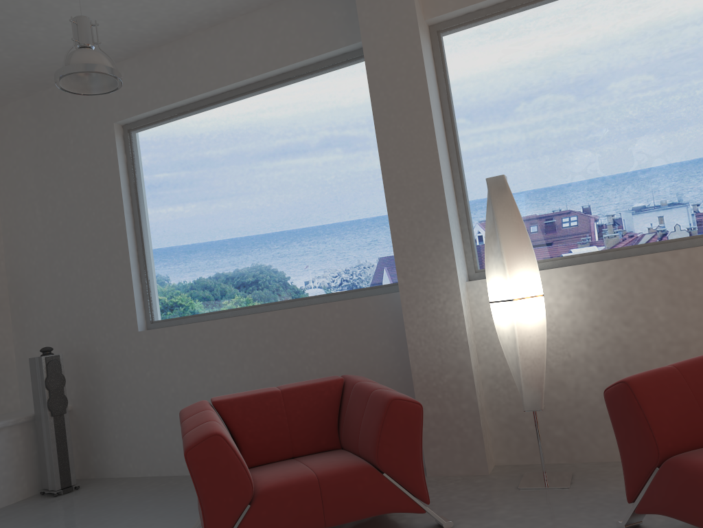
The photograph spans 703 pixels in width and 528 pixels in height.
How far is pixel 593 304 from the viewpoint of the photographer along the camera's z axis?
372 centimetres

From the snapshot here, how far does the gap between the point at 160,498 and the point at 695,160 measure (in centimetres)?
415

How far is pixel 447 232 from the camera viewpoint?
3877mm

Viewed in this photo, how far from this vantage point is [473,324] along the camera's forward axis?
13.1 ft

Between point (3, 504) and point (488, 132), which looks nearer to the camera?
point (488, 132)

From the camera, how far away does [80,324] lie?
17.6 ft

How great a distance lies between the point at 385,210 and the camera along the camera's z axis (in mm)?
4390

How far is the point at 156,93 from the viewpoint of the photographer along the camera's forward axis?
16.6 ft

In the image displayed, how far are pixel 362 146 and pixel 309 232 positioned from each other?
0.75 m

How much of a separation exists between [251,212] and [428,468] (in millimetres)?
2337

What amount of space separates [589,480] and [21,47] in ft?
16.5

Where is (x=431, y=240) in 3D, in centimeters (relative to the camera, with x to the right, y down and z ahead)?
(51, -15, 392)

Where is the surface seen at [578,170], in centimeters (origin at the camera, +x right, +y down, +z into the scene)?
(145, -59, 388)

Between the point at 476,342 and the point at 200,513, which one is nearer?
the point at 200,513

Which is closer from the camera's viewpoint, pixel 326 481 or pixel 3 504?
pixel 326 481

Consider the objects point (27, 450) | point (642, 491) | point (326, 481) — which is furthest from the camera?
point (27, 450)

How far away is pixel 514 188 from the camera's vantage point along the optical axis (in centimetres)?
404

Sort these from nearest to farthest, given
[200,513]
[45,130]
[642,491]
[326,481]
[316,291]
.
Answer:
[642,491]
[326,481]
[200,513]
[316,291]
[45,130]

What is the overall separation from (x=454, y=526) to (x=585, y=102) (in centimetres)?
266

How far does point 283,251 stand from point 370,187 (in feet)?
2.82

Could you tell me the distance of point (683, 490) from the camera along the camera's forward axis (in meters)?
2.27

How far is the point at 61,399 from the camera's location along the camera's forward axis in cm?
495

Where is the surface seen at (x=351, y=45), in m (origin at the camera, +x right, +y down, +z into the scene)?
(0.00, -1.57, 4.38)
